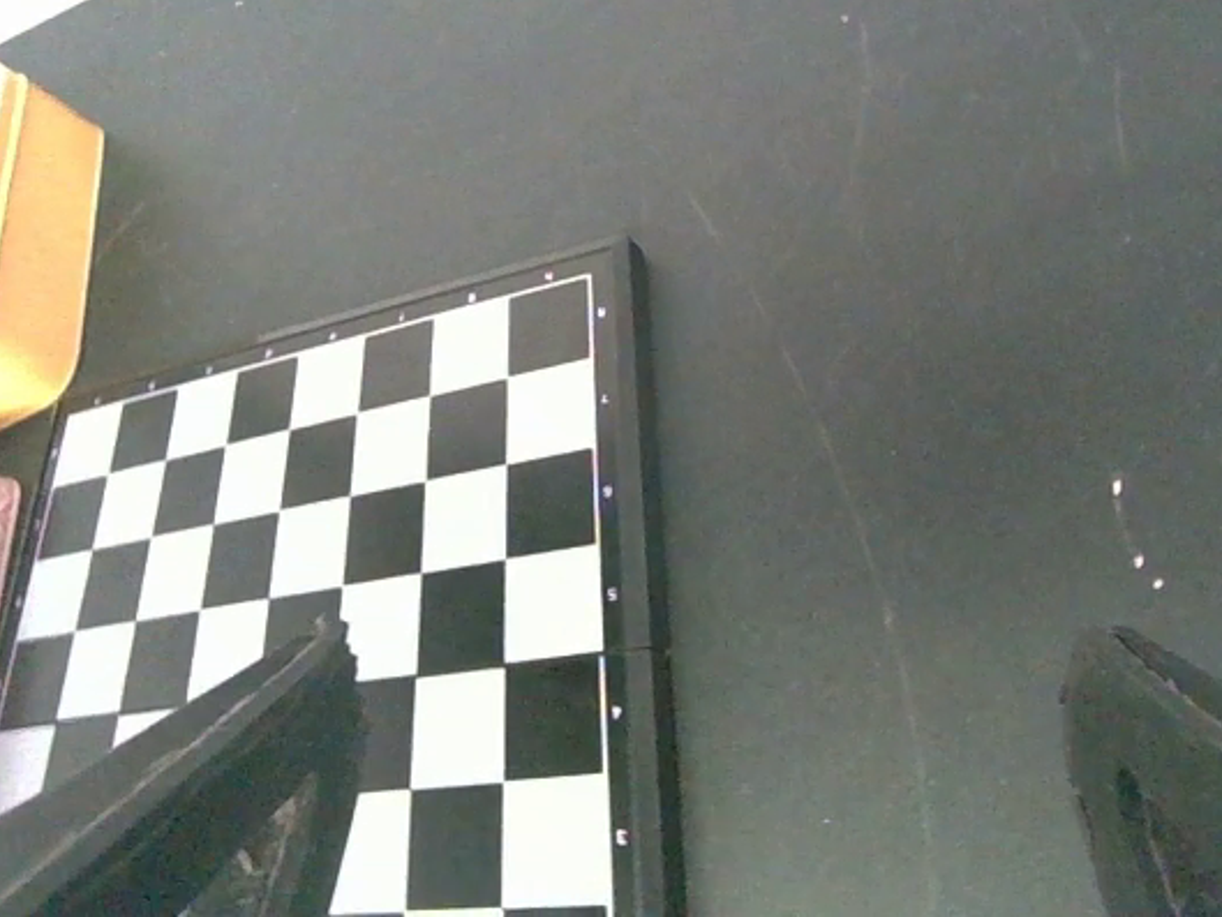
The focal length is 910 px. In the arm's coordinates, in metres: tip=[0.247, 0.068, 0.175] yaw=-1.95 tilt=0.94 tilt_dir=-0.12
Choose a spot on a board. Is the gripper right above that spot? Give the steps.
Board: at (421, 467)
Going straight down, the gripper lands at: (919, 746)
Gap right in the image: about -0.156 m
Gap up in the image: about 0.090 m
Image right, in the arm's axes = (cos(yaw), sin(yaw)) = (cos(-1.95), sin(-1.95)) = (-0.370, -0.929)
Image up, in the arm's axes = (-sin(yaw), cos(yaw)) = (0.929, -0.370)
Move = gap right * image right + gap up * image up = -0.156 * (-0.370, -0.929) + 0.090 * (0.929, -0.370) = (0.141, 0.112) m
Target = tip + move = (0.247, 0.068) + (0.141, 0.112) = (0.388, 0.180) m
Distance to move = sqrt(0.141^2 + 0.112^2) = 0.180 m
Lined up (within 0.02 m)? 0.180 >= 0.02, so no
